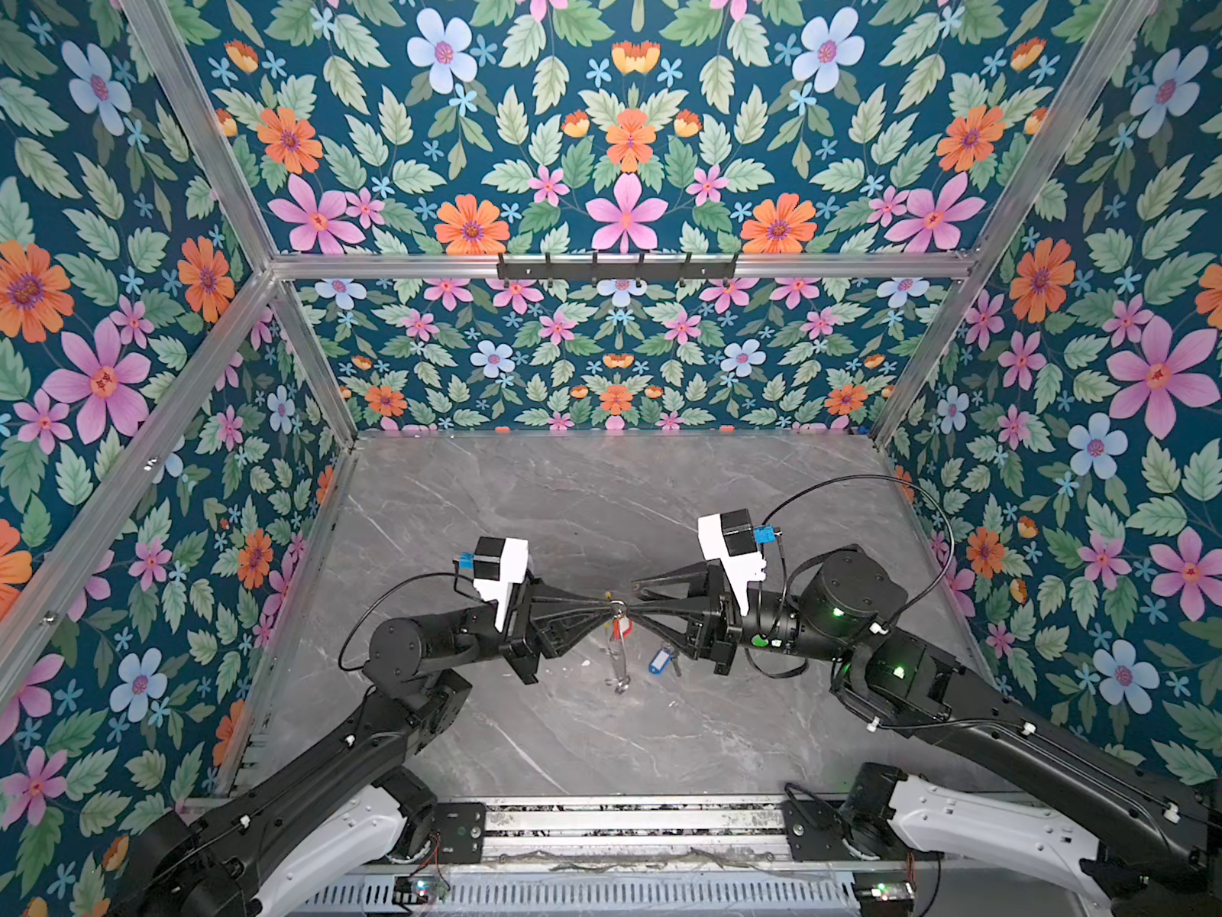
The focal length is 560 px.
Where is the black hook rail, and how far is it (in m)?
(641, 271), 0.941 m
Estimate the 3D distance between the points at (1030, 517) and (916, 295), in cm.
43.1
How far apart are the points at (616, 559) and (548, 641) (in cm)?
49.5
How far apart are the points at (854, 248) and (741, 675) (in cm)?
73.5
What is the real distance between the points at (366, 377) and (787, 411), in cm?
90.0
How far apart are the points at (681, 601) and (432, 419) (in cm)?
88.2
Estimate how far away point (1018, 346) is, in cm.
88.8
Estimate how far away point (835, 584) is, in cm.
45.7
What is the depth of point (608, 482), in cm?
115.2
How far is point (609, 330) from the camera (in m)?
1.075
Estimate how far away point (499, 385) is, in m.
1.172
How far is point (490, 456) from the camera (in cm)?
119.2
